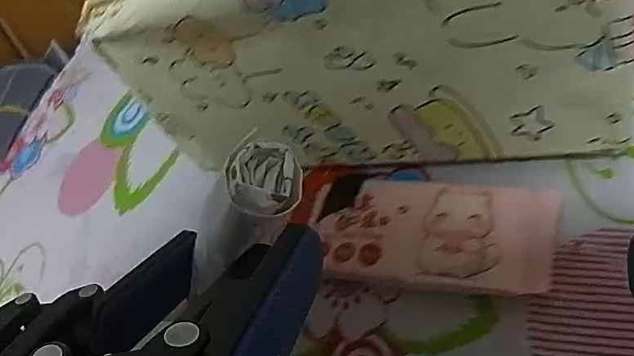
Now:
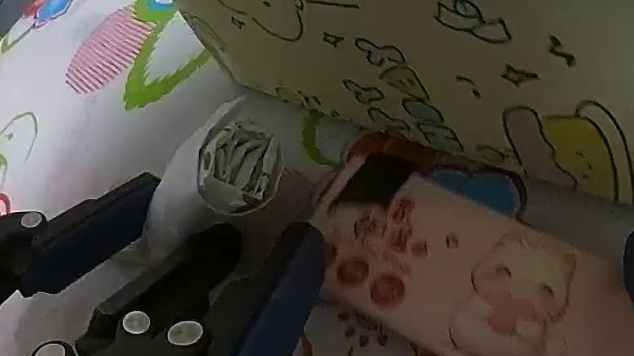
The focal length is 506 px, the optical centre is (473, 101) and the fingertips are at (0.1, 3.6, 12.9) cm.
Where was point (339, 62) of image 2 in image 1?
[277, 114]
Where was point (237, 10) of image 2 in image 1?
[201, 96]
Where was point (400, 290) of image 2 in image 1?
[378, 251]
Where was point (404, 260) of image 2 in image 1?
[376, 231]
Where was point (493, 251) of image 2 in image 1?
[433, 206]
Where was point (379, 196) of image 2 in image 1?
[347, 202]
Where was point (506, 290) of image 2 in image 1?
[448, 226]
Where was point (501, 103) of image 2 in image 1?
[386, 108]
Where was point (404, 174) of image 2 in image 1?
[359, 182]
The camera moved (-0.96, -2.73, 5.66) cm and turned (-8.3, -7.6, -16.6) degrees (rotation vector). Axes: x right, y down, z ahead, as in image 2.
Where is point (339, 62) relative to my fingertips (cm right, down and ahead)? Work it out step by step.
In image 1: (277, 114)
Lens distortion: small
With the camera's turn undone = (277, 114) rotated by (8.3, 7.6, 16.6) degrees = (363, -4)
Parallax in y = -4 - 62 = -66 px
Pixels from centre = -4 - 101 = -105 px
Depth = (focal length × move down - pixels from centre × move ahead) / parallax = (506 × (-2.73) - (-105) × 5.66) / (-66) = (-1381.38 - (-594.3)) / (-66) = -787.08 / (-66) = 11.9 cm
Right of the camera = (x - centre x) × depth / focal length = (339 - 473) × 11.9 / 506 = -3.2 cm
Down from the camera = (y - centre y) × depth / focal length = (62 - 101) × 11.9 / 506 = -0.9 cm
From the fingertips = (right, down, depth) - fingertips = (-3.2, -0.9, 11.9) - (0.1, 3.6, 12.9) = (-3.3, -4.5, -1.0) cm
If I closed now, would that point be between the fingertips? no
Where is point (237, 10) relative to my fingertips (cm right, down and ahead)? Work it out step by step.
In image 1: (201, 96)
Lens distortion: too large to triangulate
Depth by eye ≈ 12.0 cm
Right of the camera ≈ -6.1 cm
Down from the camera ≈ -2.4 cm
From the fingertips = (right, down, depth) - fingertips = (-6.1, -2.4, 12.0) - (0.1, 3.6, 12.9) = (-6.2, -6.0, -0.9) cm
If I closed now, would that point be between the fingertips? no
